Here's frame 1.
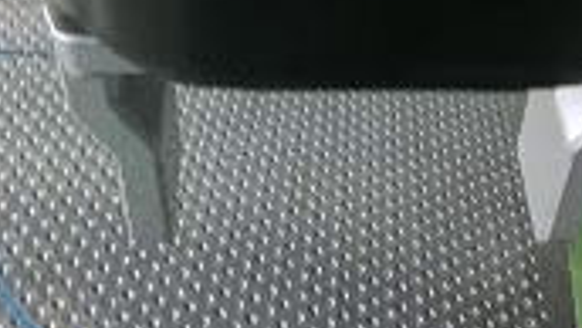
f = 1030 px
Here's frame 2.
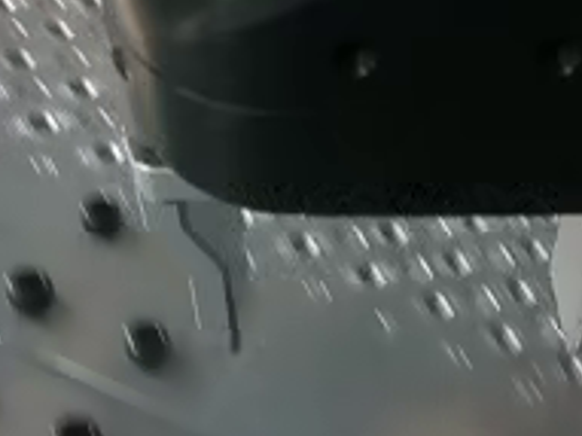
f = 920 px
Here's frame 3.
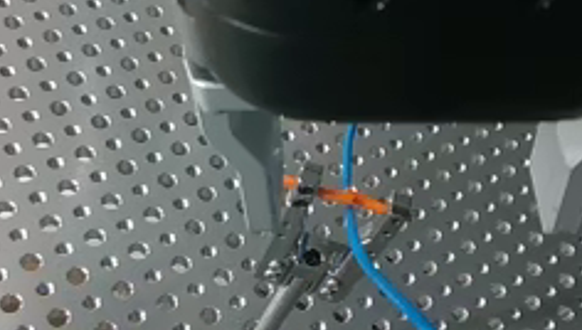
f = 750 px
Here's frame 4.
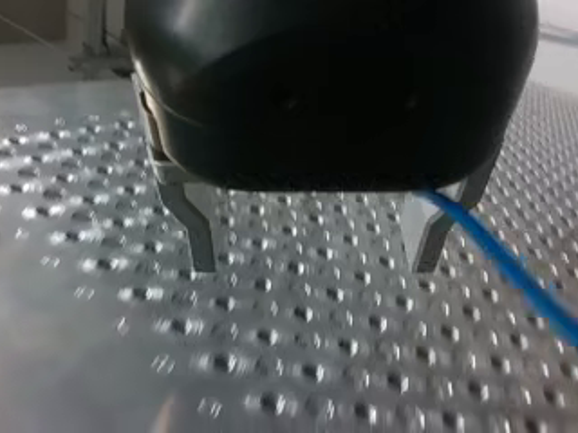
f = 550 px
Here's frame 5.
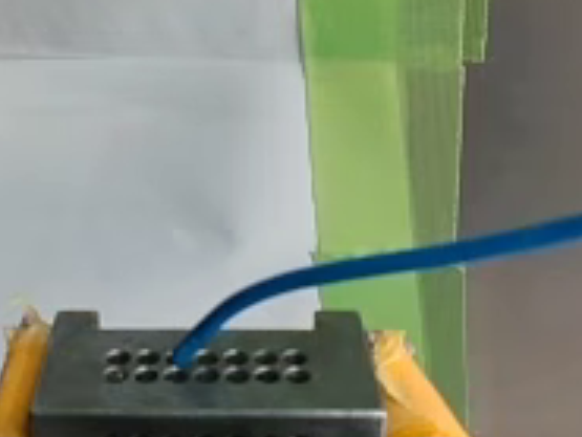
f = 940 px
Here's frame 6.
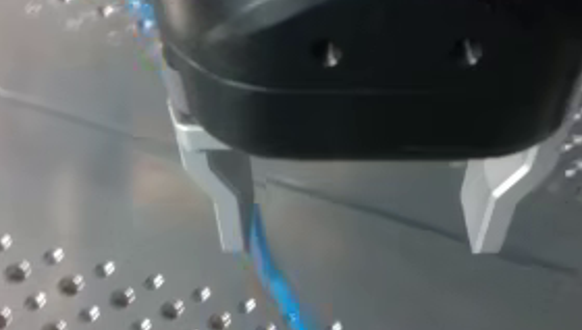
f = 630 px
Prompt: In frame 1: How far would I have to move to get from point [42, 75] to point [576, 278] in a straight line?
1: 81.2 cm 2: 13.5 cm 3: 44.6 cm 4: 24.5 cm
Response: 3

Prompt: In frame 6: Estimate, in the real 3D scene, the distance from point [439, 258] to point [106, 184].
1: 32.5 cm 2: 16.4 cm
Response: 2

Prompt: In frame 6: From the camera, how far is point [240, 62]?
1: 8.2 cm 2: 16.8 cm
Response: 1

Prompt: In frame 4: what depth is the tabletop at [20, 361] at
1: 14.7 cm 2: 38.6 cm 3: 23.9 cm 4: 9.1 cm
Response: 1

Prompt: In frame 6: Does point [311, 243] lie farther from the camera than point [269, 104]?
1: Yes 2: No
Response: 1

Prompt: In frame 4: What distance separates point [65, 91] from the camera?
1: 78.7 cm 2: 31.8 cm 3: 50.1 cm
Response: 2

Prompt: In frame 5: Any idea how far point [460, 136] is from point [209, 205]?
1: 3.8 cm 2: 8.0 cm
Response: 2

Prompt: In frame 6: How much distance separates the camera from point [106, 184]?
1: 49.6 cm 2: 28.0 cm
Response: 2

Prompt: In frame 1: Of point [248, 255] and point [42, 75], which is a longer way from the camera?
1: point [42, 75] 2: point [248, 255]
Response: 1

